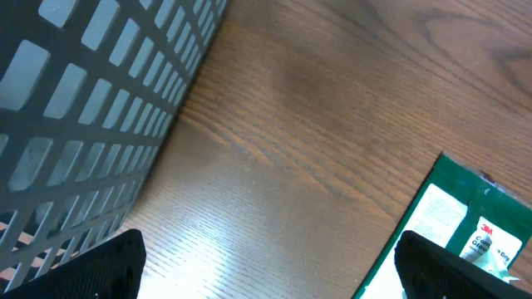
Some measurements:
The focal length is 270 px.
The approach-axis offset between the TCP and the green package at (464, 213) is 18.6 centimetres.
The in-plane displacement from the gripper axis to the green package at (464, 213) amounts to 23.7 centimetres to the right and 13.8 centimetres down.
